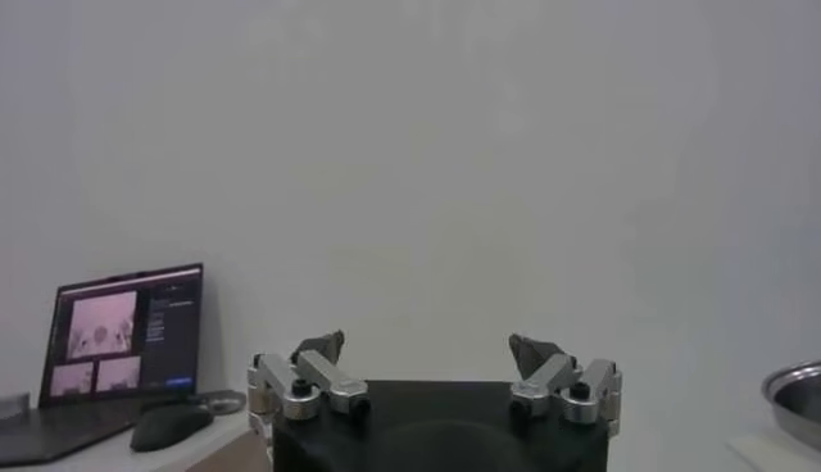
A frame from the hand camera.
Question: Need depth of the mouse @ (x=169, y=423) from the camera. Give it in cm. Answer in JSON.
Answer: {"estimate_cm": 51.7}

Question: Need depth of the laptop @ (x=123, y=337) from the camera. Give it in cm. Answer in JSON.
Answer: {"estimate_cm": 79.7}

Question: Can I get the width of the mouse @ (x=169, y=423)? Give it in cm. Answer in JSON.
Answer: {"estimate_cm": 4.9}

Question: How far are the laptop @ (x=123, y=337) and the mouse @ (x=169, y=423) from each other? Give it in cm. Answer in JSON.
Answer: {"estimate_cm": 37.8}

